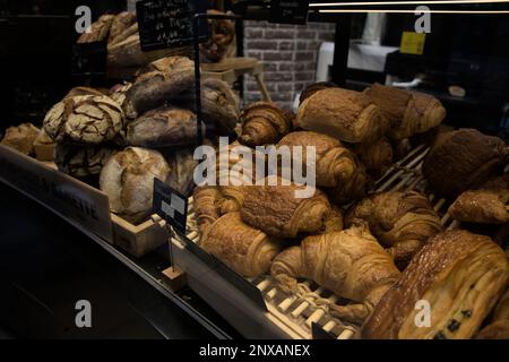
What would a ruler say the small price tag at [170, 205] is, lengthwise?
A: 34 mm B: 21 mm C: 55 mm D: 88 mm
D: 88 mm

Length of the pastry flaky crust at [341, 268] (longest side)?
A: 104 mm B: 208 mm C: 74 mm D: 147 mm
D: 147 mm

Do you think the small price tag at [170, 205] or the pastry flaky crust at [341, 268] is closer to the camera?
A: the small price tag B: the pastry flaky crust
B: the pastry flaky crust

